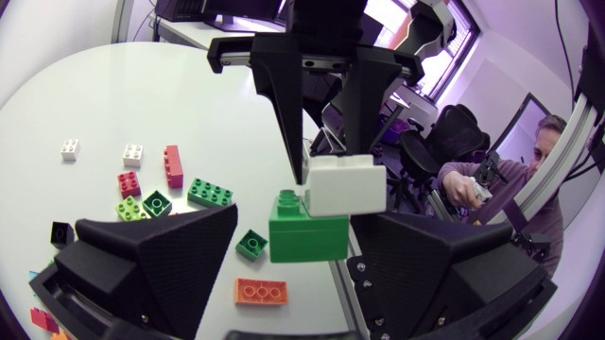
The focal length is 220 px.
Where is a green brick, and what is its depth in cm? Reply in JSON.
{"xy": [304, 227], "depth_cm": 8.0}
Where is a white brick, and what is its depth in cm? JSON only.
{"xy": [345, 185], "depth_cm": 8.3}
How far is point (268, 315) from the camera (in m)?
0.211
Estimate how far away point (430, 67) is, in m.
2.798
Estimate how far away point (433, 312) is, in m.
0.039
